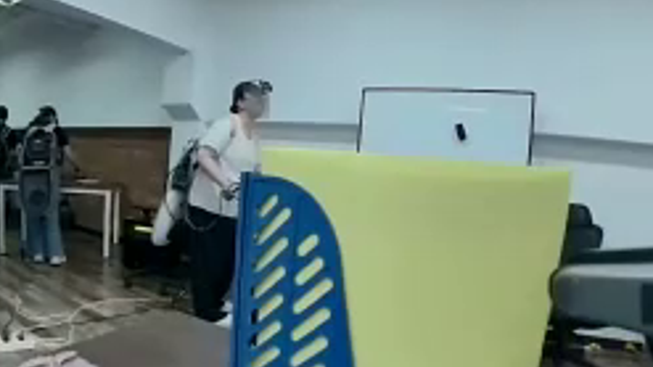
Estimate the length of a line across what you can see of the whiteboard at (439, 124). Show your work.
Actual size ≈ 115.6 cm
Edge pixels: (361, 123), (533, 127)
Apparent size = √((533 - 361)² + (127 - 123)²) = 172 px
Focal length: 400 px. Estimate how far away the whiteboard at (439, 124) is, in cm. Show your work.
Distance = focal length · actual size / apparent size = 400 · 115.6 / 172 = 268.8 cm
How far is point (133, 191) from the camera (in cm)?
405.4
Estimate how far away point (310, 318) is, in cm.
30.0
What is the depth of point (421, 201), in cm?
25.9
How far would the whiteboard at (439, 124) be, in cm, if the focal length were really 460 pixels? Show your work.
Distance = focal length · actual size / apparent size = 460 · 115.6 / 172 = 309.2 cm
